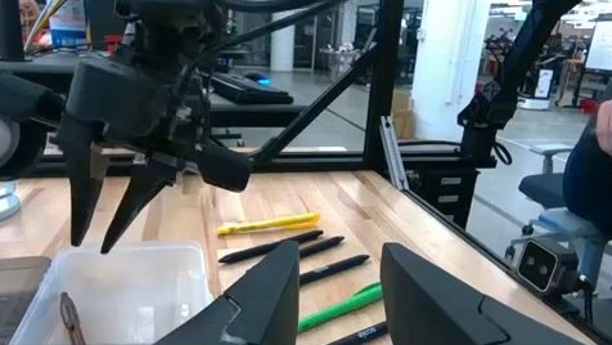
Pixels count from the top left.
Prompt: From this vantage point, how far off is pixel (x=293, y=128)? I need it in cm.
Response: 77.9 centimeters

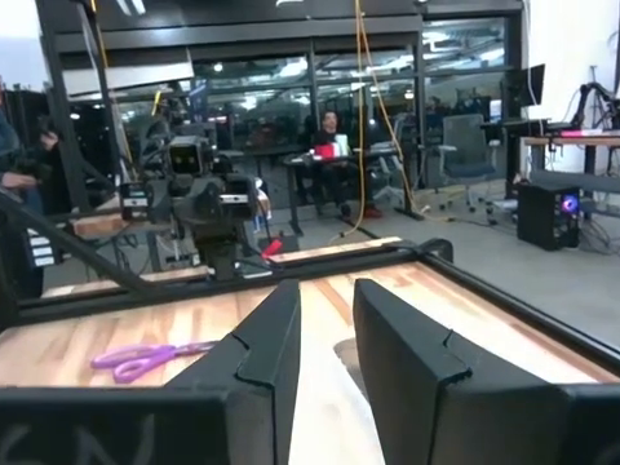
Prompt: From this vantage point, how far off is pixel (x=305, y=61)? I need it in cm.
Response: 439.3 centimeters

